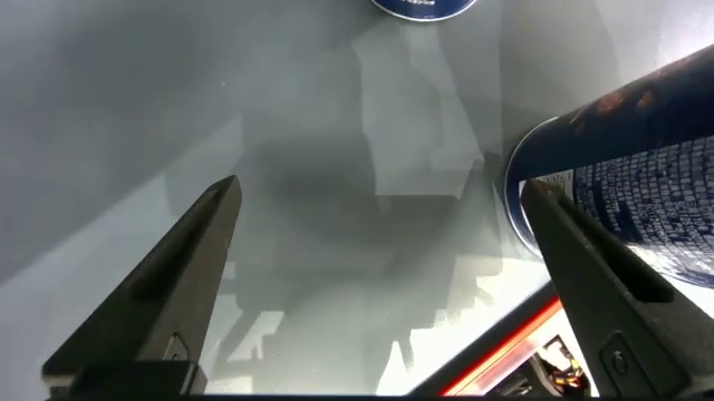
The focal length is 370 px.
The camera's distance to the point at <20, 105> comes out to six inches.
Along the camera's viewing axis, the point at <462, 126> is seven inches out.
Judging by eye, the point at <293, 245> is six inches from the camera.
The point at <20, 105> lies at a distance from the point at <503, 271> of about nine inches.
